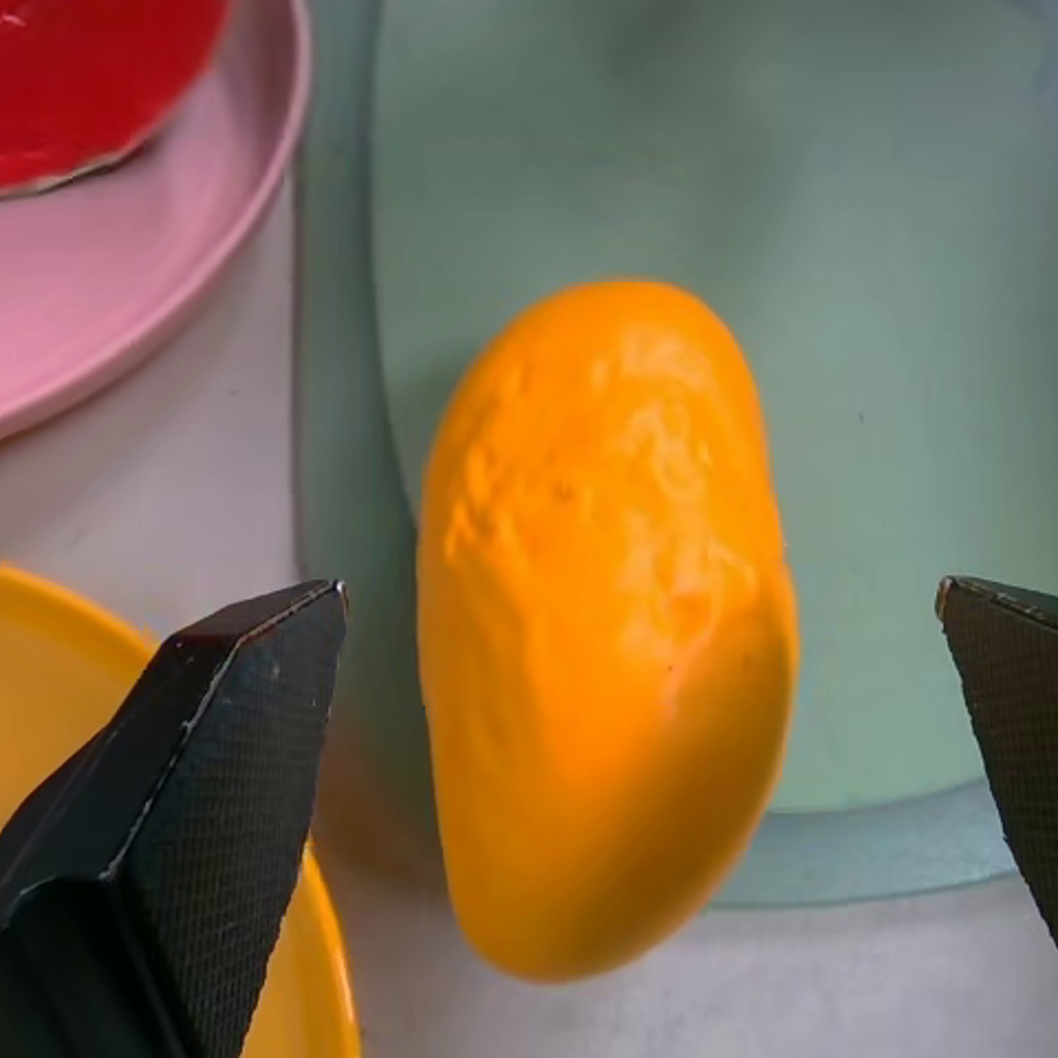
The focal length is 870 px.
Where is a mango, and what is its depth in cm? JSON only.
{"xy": [613, 640], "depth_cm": 10.7}
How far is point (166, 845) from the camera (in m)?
0.061
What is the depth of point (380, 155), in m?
0.204
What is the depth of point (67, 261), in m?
0.186
